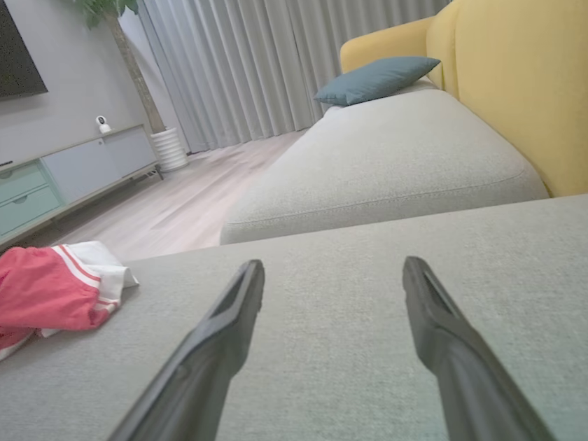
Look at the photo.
closer to camera: point <359, 351> or point <98, 391>? Reply in plain English.
Answer:
Checking point <359, 351> against point <98, 391>, the one with less depth is point <359, 351>.
closer to camera: point <232, 122> or point <262, 331>? Reply in plain English.
Answer:
Checking point <232, 122> against point <262, 331>, the one with less depth is point <262, 331>.
closer to camera: point <37, 343> or point <536, 359>? Reply in plain English.
Answer:
Checking point <37, 343> against point <536, 359>, the one with less depth is point <536, 359>.
From where this photo was taken, how far away is point <39, 84>? Reply in plain English.
Answer:
Point <39, 84> sits 2626mm from the camera.
